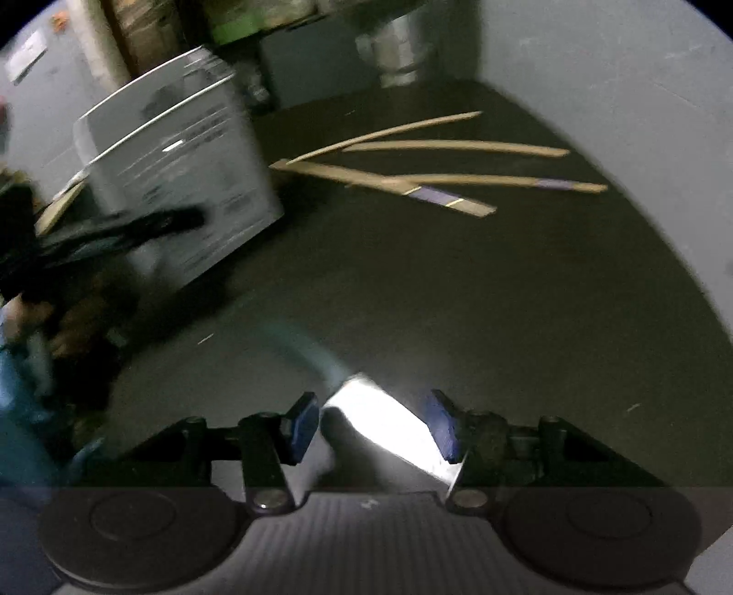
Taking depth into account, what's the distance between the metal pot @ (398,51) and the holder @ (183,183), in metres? 0.718 metres
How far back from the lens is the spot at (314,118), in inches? 17.7 inches
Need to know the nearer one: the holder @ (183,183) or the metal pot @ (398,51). The holder
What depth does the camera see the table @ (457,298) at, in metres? 0.209 metres
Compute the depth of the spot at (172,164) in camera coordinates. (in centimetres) 19.9 centimetres
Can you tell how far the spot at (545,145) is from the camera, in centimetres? 31.2 centimetres
